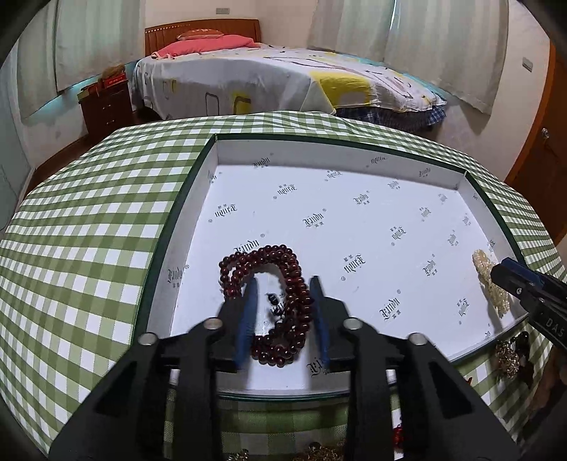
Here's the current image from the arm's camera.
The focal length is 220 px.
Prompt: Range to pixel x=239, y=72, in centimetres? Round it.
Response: 47

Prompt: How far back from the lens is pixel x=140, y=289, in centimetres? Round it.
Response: 12

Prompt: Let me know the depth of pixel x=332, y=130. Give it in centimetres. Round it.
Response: 33

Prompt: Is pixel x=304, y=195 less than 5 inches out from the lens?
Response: no

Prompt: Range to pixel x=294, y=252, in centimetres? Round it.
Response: 15

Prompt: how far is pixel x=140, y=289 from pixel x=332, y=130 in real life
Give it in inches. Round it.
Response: 14

